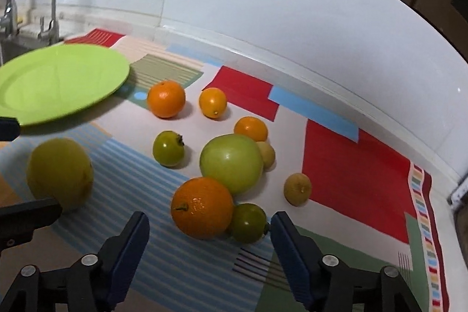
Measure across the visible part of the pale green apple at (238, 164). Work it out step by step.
Real size ≈ 4.6 cm
Opposite edges: (206, 144), (259, 178)
Apparent size = √((259 − 206)² + (178 − 144)²) = 63 px
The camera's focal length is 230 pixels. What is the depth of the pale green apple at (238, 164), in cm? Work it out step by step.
Depth = focal length × real size / apparent size = 230 × 4.6 / 63 = 16.8 cm
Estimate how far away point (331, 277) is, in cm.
6.2
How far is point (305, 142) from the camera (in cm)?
27.2
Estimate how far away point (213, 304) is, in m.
0.118
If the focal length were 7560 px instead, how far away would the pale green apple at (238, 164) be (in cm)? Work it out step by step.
Depth = focal length × real size / apparent size = 7560 × 4.6 / 63 = 552.0 cm
